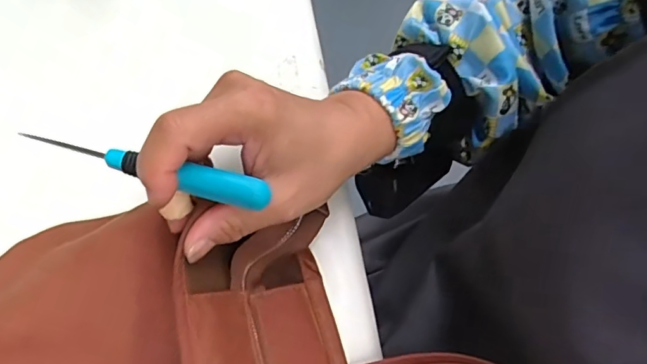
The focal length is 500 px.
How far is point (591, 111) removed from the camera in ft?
0.800

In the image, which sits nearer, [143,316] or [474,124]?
[143,316]

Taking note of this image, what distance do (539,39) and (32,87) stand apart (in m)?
0.345

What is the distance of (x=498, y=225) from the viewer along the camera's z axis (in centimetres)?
25.9

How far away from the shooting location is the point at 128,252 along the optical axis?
24.1 centimetres

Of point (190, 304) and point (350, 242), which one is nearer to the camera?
point (190, 304)

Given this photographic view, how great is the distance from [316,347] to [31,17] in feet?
1.013

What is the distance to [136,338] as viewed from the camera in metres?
0.233

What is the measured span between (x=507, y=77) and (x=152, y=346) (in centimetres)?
23.3

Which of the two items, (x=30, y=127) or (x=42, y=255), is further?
(x=30, y=127)

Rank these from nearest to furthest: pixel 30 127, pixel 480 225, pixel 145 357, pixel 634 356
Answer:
pixel 634 356, pixel 145 357, pixel 480 225, pixel 30 127

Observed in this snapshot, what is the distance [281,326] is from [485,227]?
0.121m

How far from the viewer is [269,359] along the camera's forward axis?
24.6cm

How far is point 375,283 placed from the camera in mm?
411

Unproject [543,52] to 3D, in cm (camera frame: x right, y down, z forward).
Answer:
(12.7, -7.5, 29.6)

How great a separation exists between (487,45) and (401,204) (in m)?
0.111

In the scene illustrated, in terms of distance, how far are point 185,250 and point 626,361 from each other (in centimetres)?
18.7

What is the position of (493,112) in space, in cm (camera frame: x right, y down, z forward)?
(9.5, -3.9, 28.5)

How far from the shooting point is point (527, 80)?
28.5cm

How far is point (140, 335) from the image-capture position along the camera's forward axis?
0.768ft

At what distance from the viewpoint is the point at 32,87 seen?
35.7cm

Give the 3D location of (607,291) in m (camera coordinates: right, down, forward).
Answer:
(0.116, 0.045, 0.210)

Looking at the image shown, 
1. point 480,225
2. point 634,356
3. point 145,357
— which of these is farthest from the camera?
point 480,225
